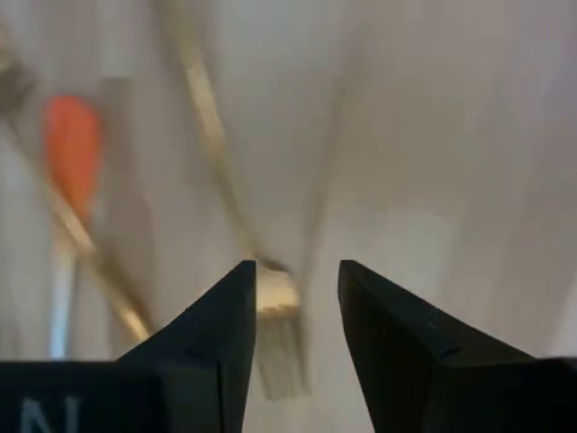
Between the surface at [513, 161] and the surface at [31, 310], what's the distance (cm)? Answer: 20.3 cm
distance from camera to the surface at [226, 39] (cm)? Answer: 12.9 cm
Which is more close to camera, the surface at [513, 161] or the surface at [21, 268]? Answer: the surface at [513, 161]
what is distance of the surface at [352, 75] to the camera
(in cm) Answer: 12.9 cm
